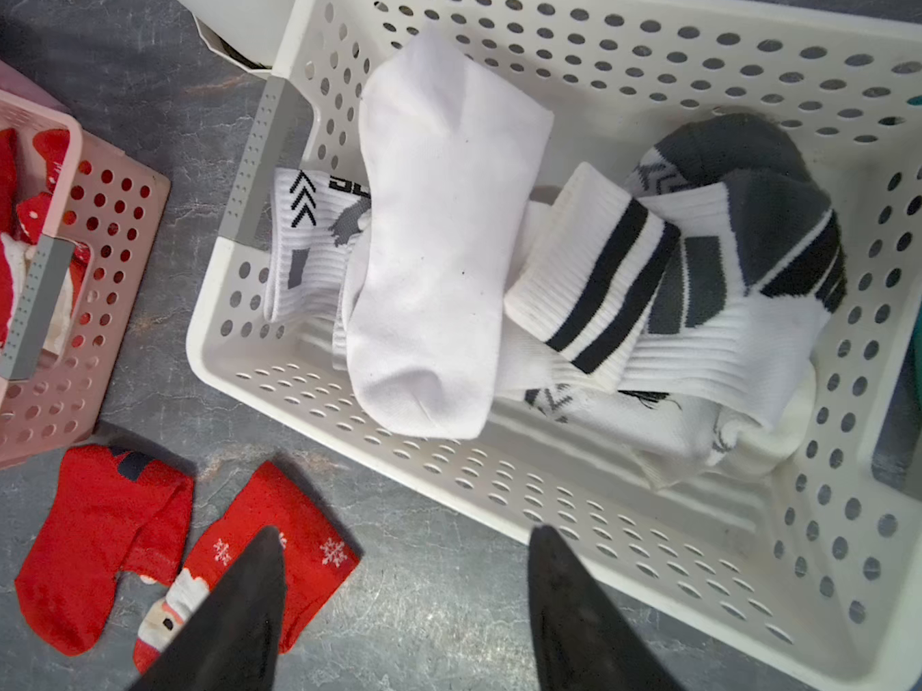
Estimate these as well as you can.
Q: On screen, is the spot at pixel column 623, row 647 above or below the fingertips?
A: below
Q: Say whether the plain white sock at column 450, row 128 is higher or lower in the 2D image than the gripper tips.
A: higher
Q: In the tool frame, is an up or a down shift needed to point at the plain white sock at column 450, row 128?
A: up
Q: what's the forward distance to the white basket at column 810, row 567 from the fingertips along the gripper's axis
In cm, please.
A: approximately 5.6cm
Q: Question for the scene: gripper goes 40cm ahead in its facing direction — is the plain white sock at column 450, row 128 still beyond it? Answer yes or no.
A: no
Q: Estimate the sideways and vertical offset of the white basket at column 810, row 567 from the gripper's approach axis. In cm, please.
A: right 16.1cm, down 8.3cm
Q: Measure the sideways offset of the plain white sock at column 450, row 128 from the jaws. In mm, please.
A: right 21mm
